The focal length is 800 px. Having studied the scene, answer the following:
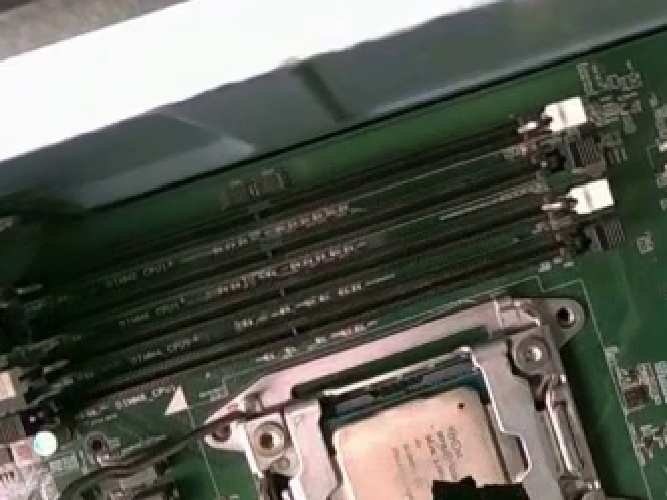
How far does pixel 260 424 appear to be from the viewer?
0.207 meters

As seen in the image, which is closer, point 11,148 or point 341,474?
point 11,148

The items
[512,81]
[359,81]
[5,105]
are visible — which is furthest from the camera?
[512,81]

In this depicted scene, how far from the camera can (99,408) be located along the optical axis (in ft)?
0.708

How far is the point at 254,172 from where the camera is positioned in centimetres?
20.8

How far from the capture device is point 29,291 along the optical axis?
0.212 m

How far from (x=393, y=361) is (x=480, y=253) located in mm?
36

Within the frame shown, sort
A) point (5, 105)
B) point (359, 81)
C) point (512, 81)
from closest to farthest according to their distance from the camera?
point (5, 105) < point (359, 81) < point (512, 81)

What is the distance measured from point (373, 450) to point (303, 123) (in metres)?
0.084

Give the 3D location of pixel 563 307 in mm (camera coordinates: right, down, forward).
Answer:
(60, 15, 202)

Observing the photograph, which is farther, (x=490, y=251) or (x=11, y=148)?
(x=490, y=251)

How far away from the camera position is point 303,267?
0.680 ft

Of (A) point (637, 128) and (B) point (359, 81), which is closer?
(B) point (359, 81)

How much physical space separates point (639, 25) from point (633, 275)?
0.064 meters

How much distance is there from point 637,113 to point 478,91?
43mm

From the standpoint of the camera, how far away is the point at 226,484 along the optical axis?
21.5cm

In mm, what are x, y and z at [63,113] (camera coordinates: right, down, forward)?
(-20, -10, 61)

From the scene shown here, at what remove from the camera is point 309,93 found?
0.464 feet

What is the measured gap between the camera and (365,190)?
0.204 meters

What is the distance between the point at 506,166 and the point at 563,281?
34mm

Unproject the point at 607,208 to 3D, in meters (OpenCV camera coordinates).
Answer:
(0.067, -0.010, 0.189)

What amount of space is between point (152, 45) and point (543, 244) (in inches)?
6.16

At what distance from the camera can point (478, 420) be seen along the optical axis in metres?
0.199
